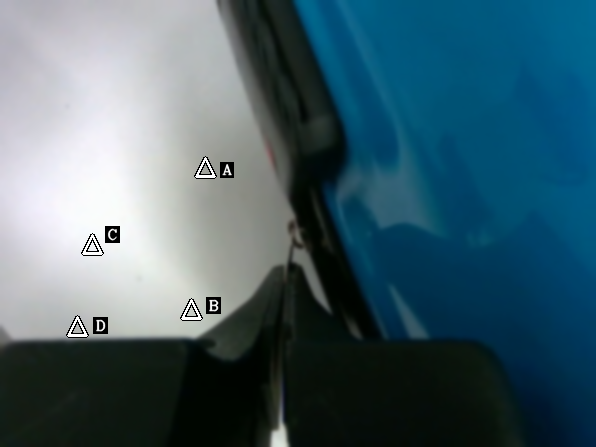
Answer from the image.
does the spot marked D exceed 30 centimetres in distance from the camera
no

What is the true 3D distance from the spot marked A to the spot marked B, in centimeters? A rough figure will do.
10

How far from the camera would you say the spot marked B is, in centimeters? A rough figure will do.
24

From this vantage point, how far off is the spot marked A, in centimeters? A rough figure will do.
27

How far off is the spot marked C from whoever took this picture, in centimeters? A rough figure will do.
26

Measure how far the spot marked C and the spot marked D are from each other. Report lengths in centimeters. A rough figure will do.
6

